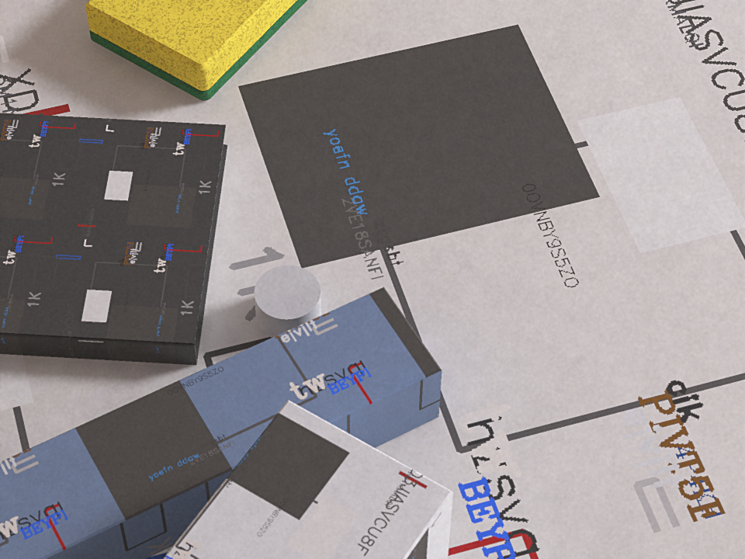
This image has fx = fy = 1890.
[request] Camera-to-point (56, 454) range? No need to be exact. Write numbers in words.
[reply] Twenty-nine inches
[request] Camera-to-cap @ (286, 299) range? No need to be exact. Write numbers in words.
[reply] Thirty-one inches
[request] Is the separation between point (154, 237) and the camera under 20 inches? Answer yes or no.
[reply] No
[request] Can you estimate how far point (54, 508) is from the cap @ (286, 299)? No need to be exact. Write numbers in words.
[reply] Six inches
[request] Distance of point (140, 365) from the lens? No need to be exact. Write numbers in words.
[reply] Thirty-one inches
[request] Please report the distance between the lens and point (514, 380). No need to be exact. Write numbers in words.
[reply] Thirty-one inches
